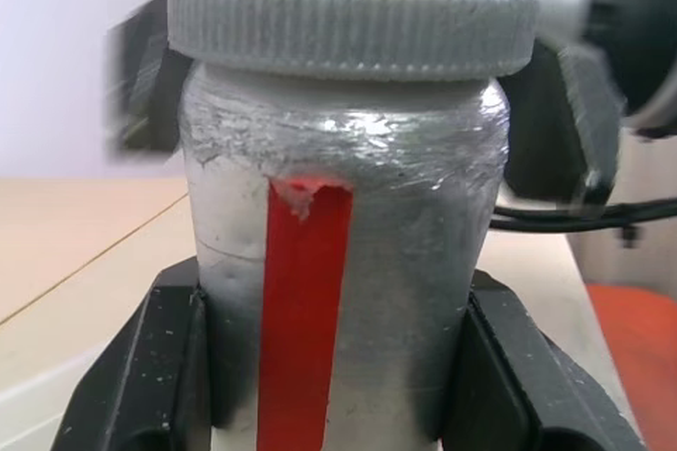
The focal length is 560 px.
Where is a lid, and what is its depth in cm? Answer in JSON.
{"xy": [351, 23], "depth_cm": 5.7}
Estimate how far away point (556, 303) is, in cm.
32.8
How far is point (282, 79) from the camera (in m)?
0.062
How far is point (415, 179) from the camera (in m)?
0.062
